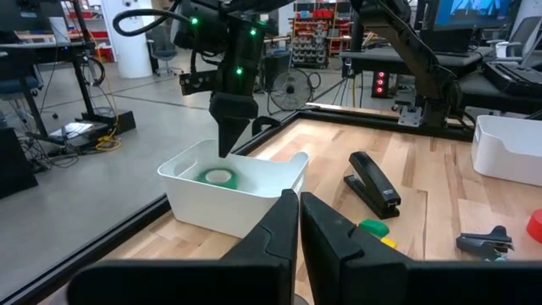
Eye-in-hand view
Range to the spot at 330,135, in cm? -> 70.6
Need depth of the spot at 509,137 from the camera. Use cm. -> 56.4
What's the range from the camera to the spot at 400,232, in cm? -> 37.8
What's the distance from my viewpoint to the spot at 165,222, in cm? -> 40.5
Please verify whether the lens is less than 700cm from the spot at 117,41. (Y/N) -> Y
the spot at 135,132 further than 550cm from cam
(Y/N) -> N
